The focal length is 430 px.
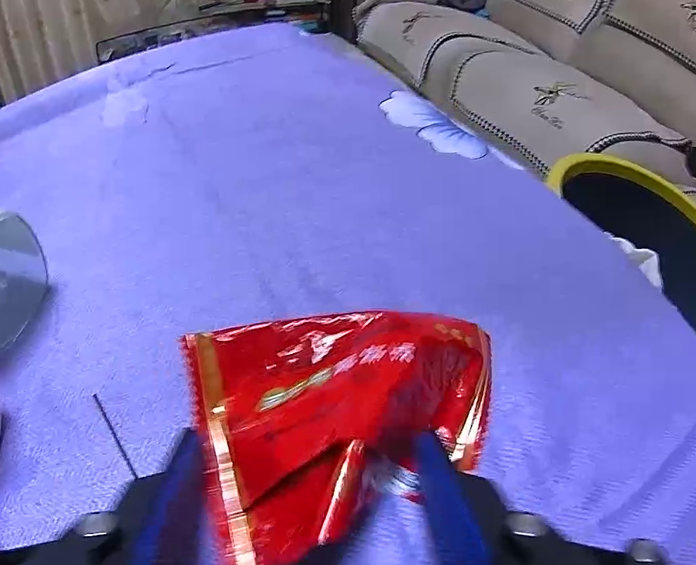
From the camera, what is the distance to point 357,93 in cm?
27.5

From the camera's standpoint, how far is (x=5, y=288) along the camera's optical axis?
0.126 m

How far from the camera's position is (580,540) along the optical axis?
10.1cm

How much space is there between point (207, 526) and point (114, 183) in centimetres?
17.9

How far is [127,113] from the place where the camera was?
251 millimetres

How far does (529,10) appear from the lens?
1.488 metres

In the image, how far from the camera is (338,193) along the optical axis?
0.653 feet

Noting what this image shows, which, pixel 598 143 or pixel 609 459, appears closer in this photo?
pixel 609 459

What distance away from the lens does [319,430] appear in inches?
3.85

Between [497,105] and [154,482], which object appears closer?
[154,482]

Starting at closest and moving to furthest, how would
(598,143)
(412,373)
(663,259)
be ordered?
(412,373), (663,259), (598,143)

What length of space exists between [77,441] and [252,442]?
0.213 ft

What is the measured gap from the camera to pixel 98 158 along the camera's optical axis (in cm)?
21.9

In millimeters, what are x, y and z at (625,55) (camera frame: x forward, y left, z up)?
(1146, -998, 835)

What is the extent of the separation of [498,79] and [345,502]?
1.288 meters

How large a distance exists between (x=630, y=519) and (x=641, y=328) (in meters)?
0.088

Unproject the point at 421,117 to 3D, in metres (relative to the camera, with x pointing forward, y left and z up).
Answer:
(0.259, -0.048, 0.106)

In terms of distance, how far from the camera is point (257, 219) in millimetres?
184

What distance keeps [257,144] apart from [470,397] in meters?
0.174

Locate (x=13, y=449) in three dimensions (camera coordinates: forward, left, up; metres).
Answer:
(0.105, 0.113, -0.054)

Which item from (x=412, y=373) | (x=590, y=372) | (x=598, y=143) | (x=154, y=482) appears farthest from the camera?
(x=598, y=143)

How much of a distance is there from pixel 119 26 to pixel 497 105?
220.8cm

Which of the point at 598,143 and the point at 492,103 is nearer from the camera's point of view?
the point at 598,143
